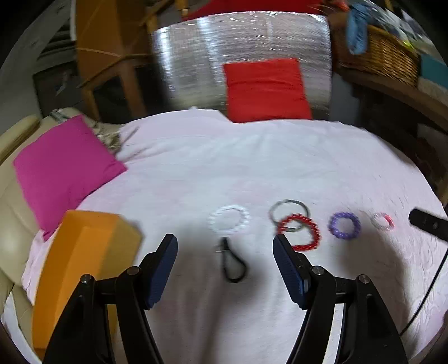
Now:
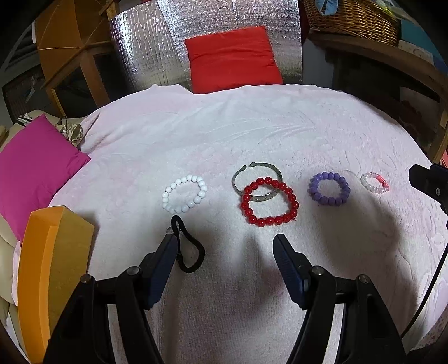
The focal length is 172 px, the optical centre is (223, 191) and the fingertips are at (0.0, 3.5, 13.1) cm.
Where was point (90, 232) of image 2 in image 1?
[137, 241]
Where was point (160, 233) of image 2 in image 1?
[207, 250]
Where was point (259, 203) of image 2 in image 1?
[290, 234]
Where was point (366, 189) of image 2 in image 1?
[375, 227]
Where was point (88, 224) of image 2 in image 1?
[136, 234]
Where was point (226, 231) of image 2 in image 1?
[264, 253]
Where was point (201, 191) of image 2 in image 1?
[245, 219]
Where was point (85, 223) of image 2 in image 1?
[134, 232]
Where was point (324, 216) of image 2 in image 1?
[338, 247]
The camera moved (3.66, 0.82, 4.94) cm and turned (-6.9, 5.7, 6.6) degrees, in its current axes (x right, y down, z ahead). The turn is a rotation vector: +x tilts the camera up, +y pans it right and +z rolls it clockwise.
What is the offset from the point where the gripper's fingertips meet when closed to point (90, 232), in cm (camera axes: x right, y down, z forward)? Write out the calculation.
In image 1: (137, 241)
Lens distortion: too large to triangulate
Depth by eye ≈ 18.1 cm
Right of the camera ≈ -18.6 cm
Down from the camera ≈ 5.7 cm
From the fingertips = (right, down, depth) - fingertips = (-18.6, 5.7, 18.1) - (0.0, 3.5, 13.1) = (-18.6, 2.2, 5.0) cm
Would the fingertips close on that exact spot? no
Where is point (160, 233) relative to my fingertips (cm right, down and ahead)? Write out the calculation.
In image 1: (207, 250)
Lens distortion: too large to triangulate
Depth by eye ≈ 19.2 cm
Right of the camera ≈ -7.6 cm
Down from the camera ≈ 5.0 cm
From the fingertips = (right, down, depth) - fingertips = (-7.6, 5.0, 19.2) - (0.0, 3.5, 13.1) = (-7.6, 1.5, 6.1) cm
Would the fingertips close on that exact spot? no
